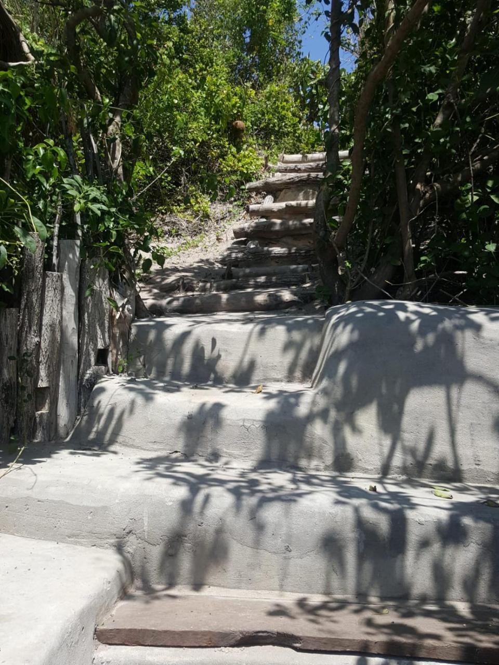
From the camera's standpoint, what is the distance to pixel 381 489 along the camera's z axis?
3369 mm

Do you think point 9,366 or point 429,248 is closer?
point 9,366

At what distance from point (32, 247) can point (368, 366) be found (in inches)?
82.5

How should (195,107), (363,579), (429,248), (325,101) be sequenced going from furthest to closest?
(195,107), (325,101), (429,248), (363,579)

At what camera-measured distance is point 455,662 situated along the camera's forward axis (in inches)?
101

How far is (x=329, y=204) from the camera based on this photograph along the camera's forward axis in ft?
16.9

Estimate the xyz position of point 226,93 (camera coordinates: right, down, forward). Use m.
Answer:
(-0.38, -3.98, 9.95)

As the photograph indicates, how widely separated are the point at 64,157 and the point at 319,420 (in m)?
2.32

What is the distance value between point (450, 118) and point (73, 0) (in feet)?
10.3

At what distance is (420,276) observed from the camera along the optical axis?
5.07 metres

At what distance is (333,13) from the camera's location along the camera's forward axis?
5000 millimetres

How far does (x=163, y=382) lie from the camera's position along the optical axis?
14.5 ft

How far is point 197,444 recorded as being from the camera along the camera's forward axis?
12.6 ft

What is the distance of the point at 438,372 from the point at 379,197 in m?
1.96

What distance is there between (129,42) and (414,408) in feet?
11.6

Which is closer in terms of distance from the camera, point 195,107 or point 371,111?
point 371,111

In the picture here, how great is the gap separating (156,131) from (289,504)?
678 centimetres

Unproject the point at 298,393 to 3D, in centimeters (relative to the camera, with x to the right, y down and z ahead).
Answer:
(32, 40, 391)

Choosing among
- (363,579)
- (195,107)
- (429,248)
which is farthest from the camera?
(195,107)

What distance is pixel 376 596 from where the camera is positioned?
9.82 ft

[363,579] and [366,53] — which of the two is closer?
[363,579]

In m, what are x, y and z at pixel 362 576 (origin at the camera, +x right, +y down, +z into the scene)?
(0.57, 1.23, 3.01)

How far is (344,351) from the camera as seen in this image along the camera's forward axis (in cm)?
383
